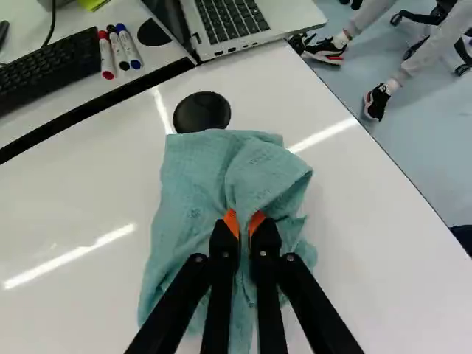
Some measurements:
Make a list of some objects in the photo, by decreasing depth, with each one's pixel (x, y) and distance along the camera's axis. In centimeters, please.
black sneaker: [324, 51]; 122.9 cm
black sneaker: [375, 101]; 105.9 cm
black keyboard: [223, 21]; 30.3 cm
silver laptop: [208, 29]; 29.8 cm
whiteboard marker: [120, 57]; 29.7 cm
whiteboard marker: [133, 57]; 29.3 cm
whiteboard marker: [108, 71]; 29.0 cm

